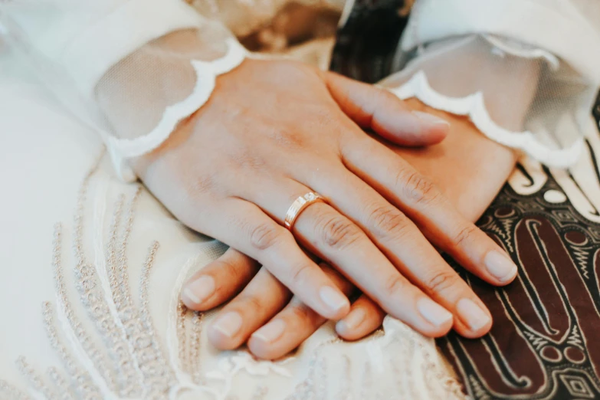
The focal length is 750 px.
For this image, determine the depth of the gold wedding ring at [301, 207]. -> 34.4 centimetres
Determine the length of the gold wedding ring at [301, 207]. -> 2.0 centimetres
